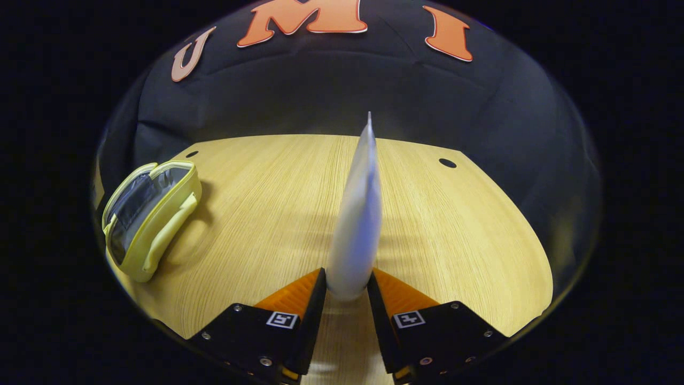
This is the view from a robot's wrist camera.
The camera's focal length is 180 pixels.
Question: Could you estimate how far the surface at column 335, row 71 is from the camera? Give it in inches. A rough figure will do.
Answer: 13in

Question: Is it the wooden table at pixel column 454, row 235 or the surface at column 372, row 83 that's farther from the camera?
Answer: the surface at column 372, row 83

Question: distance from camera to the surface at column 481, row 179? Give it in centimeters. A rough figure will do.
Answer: 35cm

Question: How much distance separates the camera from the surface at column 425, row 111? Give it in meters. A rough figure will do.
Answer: 0.41m

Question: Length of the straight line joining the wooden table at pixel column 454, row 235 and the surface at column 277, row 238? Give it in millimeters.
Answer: 259mm

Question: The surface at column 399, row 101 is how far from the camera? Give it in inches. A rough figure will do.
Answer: 16in

